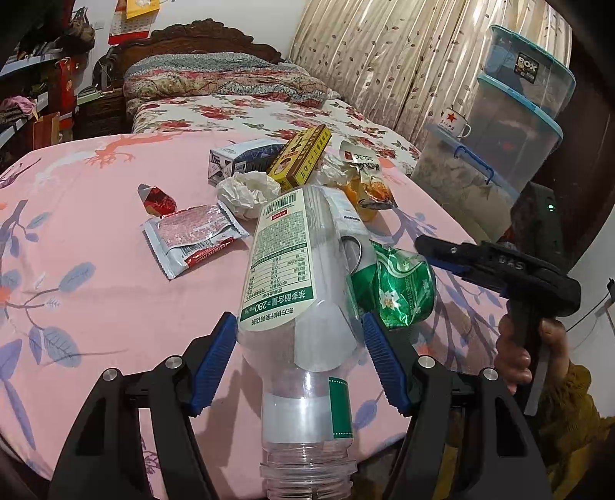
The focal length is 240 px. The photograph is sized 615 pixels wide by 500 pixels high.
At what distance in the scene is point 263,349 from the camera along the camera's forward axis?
10.1 cm

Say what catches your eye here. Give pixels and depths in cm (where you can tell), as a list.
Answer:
- crushed green can [396,289]: 17.5 cm
- pink tablecloth [96,239]
- yellow box [300,154]: 28.0 cm
- blue-white carton [242,158]: 26.2 cm
- clear plastic bottle [296,292]
- silver-red wrapper [192,239]: 20.0 cm

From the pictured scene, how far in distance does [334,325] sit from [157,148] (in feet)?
1.368

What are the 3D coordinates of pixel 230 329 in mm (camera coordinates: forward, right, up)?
(104, -33, -33)

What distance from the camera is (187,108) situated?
2.622 feet

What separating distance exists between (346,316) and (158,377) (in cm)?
8.2

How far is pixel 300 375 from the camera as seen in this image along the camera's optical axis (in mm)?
95

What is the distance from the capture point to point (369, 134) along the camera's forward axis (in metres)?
1.217

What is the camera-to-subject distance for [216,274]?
0.194 metres

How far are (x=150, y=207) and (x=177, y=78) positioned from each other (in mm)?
1293

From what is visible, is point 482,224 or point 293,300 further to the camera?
point 482,224

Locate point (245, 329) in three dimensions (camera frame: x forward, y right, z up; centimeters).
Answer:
(10.6, -2.7, -3.3)

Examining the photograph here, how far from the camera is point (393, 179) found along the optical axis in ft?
1.807

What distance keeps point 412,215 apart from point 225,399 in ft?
1.401

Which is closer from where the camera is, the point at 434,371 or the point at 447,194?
the point at 434,371

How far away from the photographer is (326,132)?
301 millimetres

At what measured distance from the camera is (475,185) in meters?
0.583

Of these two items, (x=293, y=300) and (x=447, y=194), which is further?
(x=447, y=194)
